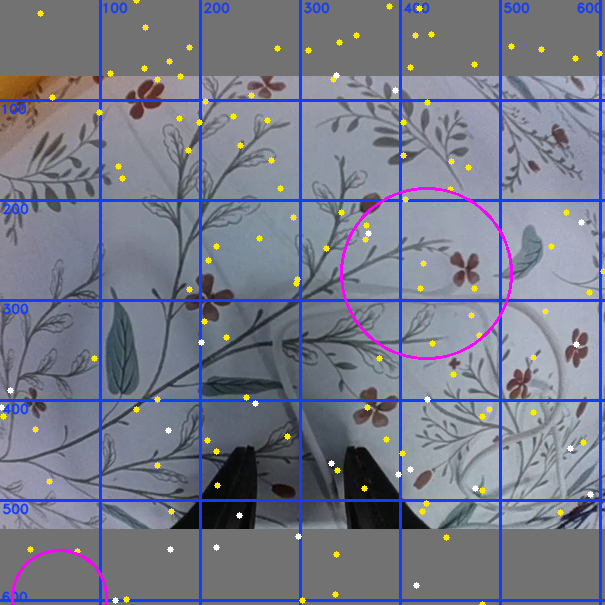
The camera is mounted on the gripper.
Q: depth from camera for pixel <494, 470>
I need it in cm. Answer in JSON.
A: {"value_cm": 9.8}
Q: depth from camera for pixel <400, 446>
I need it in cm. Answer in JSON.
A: {"value_cm": 9.7}
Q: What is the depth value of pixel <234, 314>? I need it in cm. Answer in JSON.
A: {"value_cm": 9.5}
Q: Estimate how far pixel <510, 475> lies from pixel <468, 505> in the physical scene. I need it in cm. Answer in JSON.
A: {"value_cm": 2.2}
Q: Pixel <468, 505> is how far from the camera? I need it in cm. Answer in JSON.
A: {"value_cm": 9.8}
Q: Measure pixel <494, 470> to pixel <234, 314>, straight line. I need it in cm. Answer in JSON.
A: {"value_cm": 11.5}
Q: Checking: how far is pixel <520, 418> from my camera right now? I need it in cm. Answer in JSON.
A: {"value_cm": 9.8}
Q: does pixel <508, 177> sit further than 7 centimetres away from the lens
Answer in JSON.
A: {"value": true}
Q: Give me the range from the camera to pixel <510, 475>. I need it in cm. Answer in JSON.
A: {"value_cm": 9.8}
